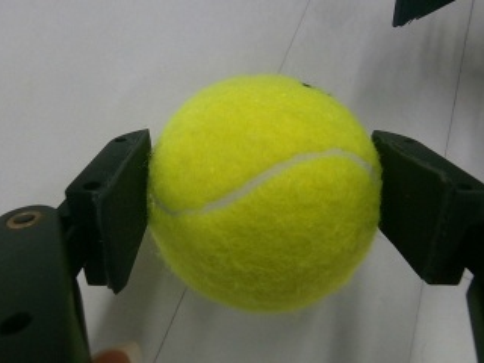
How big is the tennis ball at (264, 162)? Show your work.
True size ≈ 5.2 cm
Endpoints: (264, 76), (264, 310)
Apparent size = 310 - 76 = 234 px
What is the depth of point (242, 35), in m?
0.155
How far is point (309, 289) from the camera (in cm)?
6.8
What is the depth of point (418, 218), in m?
0.078
